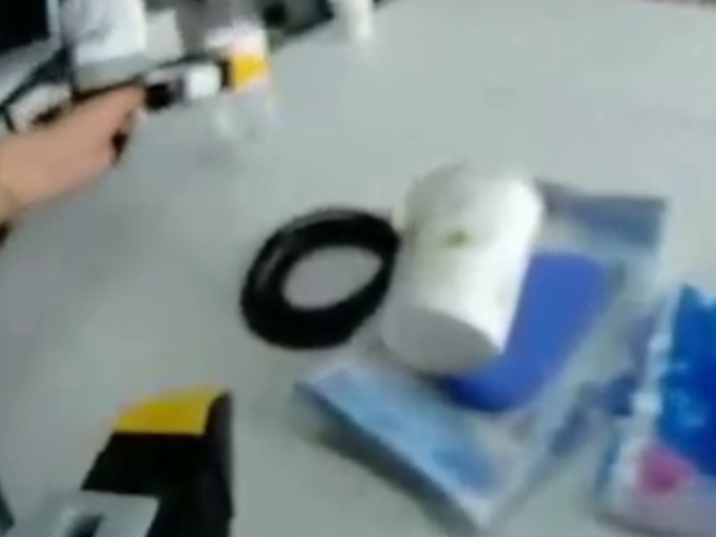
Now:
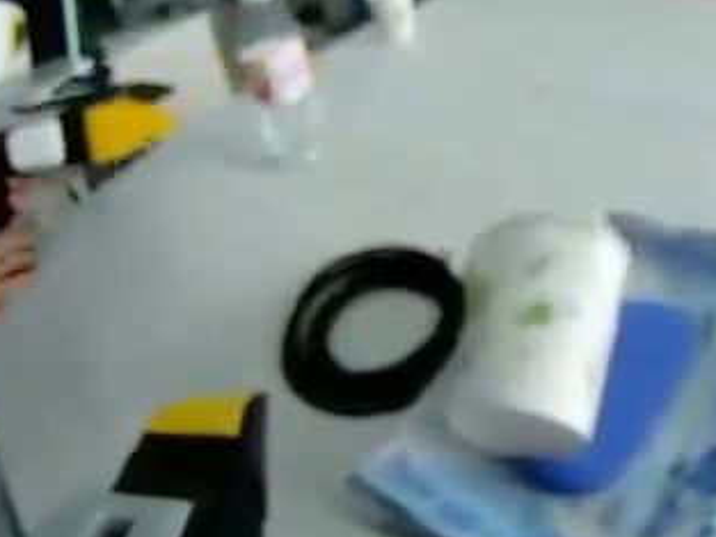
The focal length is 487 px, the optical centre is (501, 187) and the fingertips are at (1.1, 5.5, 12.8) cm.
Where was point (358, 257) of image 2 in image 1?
[310, 218]
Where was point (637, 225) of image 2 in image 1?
[560, 191]
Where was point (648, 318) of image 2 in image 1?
[563, 267]
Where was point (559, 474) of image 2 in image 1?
[480, 393]
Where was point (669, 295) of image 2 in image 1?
[584, 249]
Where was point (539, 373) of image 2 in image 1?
[456, 283]
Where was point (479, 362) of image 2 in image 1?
[406, 280]
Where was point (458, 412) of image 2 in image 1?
[388, 325]
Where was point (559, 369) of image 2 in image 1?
[473, 281]
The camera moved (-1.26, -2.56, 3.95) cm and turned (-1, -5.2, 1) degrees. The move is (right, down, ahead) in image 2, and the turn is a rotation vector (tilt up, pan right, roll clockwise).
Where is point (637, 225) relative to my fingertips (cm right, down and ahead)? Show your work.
In image 1: (560, 191)
Lens distortion: small
Without the rotation = (560, 191) rotated by (1, 5.2, -1) degrees = (605, 181)
Disparity in y = 181 - 225 = -44 px
Pixels from centre = 181 - 187 = -6 px
Depth = (focal length * move down - pixels from centre * move ahead) / disparity = (487 * (-2.56) - (-6) * 3.95) / (-44) = (-1246.72 - (-23.7)) / (-44) = -1223.02 / (-44) = 27.8 cm
Right of the camera ~ 7.9 cm
Down from the camera ~ 2.2 cm
From the fingertips = (right, down, depth) - fingertips = (7.9, 2.2, 27.8) - (1.1, 5.5, 12.8) = (6.8, -3.3, 15.0) cm
Between the fingers? no
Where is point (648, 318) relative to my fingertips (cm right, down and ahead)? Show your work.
In image 1: (563, 267)
Lens distortion: too large to triangulate
Estimated depth ~ 22.9 cm
Right of the camera ~ 7.3 cm
Down from the camera ~ 6.6 cm
From the fingertips = (right, down, depth) - fingertips = (7.3, 6.6, 22.9) - (1.1, 5.5, 12.8) = (6.2, 1.1, 10.1) cm
Between the fingers? no
